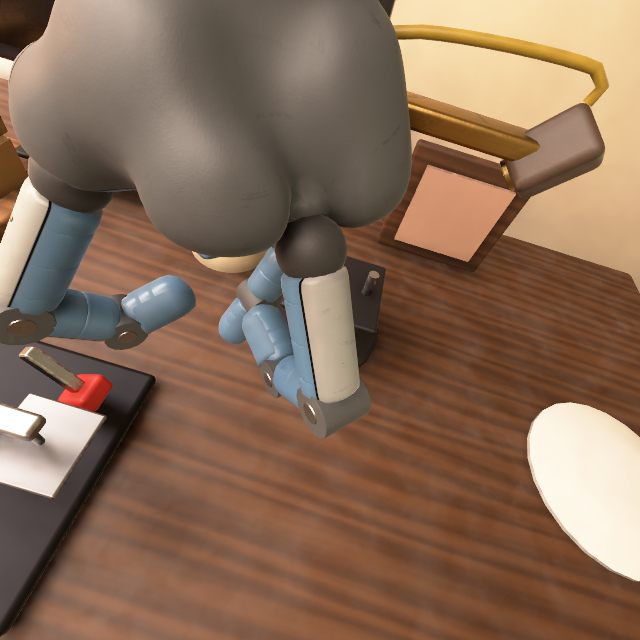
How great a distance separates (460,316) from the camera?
556mm

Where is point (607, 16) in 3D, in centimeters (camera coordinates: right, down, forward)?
(70.0, -73.9, 87.2)

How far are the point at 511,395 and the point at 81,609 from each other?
50.3cm

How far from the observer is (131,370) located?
15.14 inches

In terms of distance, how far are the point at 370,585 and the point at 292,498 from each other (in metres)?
0.101

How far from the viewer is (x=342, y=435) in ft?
1.320

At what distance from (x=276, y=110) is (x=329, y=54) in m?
0.018

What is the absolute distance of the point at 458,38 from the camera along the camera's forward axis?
101 millimetres

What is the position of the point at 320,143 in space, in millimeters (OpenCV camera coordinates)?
(0, -48, 98)

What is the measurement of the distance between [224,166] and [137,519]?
34.7cm

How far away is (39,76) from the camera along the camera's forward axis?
86mm

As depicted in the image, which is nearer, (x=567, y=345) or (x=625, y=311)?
(x=567, y=345)

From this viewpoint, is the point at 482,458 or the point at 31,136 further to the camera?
the point at 482,458

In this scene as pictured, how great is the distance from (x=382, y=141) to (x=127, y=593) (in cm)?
37.1

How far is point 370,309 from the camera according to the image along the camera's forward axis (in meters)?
0.407

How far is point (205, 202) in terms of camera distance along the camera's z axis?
8.5 centimetres

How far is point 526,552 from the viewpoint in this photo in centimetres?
36.6

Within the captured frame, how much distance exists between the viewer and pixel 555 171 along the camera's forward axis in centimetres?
11.2

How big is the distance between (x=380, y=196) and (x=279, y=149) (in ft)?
0.112

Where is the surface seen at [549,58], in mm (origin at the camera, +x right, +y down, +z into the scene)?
(64, -73, 100)

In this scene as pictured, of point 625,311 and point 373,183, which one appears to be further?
point 625,311

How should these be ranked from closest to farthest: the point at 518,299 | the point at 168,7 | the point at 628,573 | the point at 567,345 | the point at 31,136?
the point at 168,7 < the point at 31,136 < the point at 628,573 < the point at 567,345 < the point at 518,299

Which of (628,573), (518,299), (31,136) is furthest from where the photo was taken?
(518,299)
